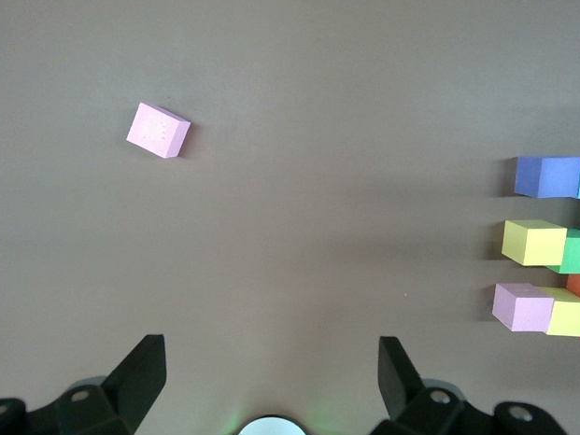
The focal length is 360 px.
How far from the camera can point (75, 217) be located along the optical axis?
2.052ft

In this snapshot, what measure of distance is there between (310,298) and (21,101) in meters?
0.578

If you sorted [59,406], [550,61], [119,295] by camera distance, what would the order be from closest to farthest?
[59,406] → [550,61] → [119,295]

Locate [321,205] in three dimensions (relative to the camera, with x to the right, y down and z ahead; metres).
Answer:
(0.053, -0.020, 0.611)

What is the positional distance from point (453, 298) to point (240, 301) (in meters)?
0.383

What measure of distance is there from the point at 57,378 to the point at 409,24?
887mm

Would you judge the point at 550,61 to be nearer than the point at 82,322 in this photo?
Yes

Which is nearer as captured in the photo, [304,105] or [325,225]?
[304,105]

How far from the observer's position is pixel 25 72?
0.576m

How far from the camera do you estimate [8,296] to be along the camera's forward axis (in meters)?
0.660

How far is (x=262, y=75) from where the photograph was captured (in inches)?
22.40

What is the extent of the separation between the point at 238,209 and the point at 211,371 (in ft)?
1.053

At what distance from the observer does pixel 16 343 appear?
68.0 centimetres

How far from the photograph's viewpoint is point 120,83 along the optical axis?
22.69 inches

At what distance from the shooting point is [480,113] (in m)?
0.574

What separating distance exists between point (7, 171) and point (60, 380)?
40.3cm

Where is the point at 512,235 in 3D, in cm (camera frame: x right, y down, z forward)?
(36.8, 3.0, 59.1)

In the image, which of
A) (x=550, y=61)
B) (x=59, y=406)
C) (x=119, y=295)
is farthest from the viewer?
(x=119, y=295)

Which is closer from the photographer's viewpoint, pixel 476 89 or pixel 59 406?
pixel 59 406

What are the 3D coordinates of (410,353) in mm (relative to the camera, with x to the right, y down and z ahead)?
(224, 253, 667)

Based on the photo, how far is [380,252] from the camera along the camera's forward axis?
62.6 cm

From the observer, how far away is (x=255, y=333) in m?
0.665

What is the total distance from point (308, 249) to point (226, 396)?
13.21 inches
